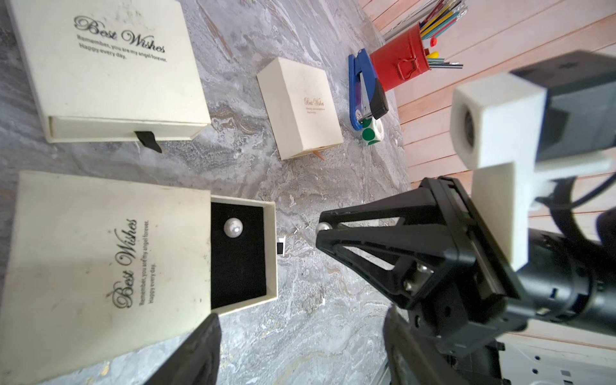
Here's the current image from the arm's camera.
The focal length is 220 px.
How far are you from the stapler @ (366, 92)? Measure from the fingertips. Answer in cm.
That's about 38.8 cm.
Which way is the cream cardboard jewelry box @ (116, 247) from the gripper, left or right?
I'd say left.
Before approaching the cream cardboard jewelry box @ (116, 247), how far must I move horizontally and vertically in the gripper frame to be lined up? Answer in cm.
The gripper should go 8.8 cm to the left and 2.2 cm up.
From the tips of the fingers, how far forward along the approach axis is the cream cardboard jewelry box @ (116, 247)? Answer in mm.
I'd say 19 mm.
